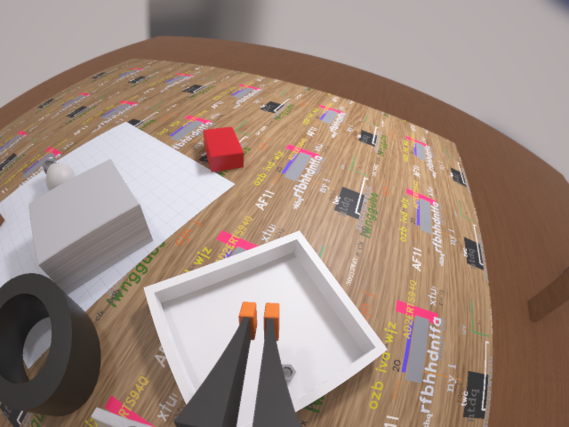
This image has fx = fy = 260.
Report the distance the bulb lies ahead of the fingertips along the gripper's heading. I need it in cm. 10.6 cm
up/down in my cam frame to face the bulb up
Would the gripper have to move left or right to meet the bulb? left
Is it the tray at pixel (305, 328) or the box at pixel (86, 226) that's closer to the gripper fingers? the tray
Camera view: the nut left or right of the gripper? right
Tell me how much farther the gripper must advance to line up with the nut. I need it in cm. 0.9 cm
Going 40 cm along the direction the fingers point: short of the block at pixel (223, 149) still? no
how far left-right is the block at pixel (223, 149) relative to the hand
I need it in cm. 6.8 cm left
